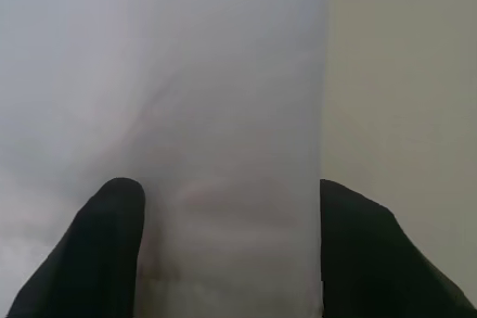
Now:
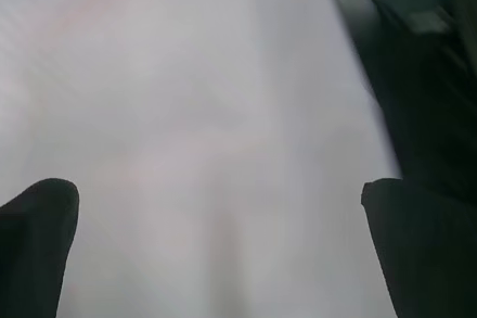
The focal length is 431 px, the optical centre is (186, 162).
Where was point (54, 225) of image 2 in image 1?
on the gripper
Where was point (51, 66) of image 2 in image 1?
out of view
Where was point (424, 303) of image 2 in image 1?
on the gripper
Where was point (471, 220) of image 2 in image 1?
on the gripper
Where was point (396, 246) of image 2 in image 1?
on the gripper
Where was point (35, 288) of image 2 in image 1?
on the gripper
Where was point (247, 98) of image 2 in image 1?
out of view
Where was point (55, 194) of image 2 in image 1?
on the gripper
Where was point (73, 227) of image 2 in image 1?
on the gripper
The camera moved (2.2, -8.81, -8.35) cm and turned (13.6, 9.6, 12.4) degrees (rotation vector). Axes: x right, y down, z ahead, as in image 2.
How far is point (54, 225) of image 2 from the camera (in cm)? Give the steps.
Match in image 1: it moves with the camera, so can't triangulate
Estimated depth: about 8.4 cm
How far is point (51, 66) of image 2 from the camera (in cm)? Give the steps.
Match in image 1: out of view, so can't triangulate
Estimated depth: about 25.5 cm
